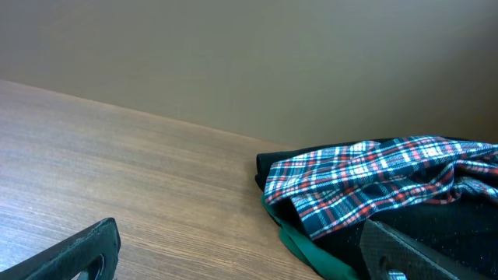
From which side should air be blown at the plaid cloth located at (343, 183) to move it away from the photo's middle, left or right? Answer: Left
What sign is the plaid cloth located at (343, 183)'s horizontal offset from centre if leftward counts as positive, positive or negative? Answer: Negative
